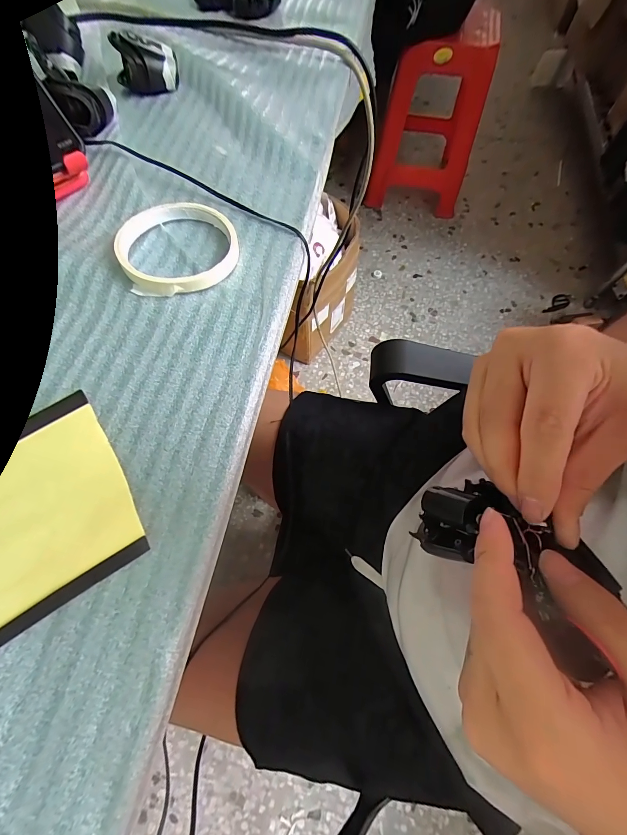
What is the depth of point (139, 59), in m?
0.323
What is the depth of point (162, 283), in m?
0.249
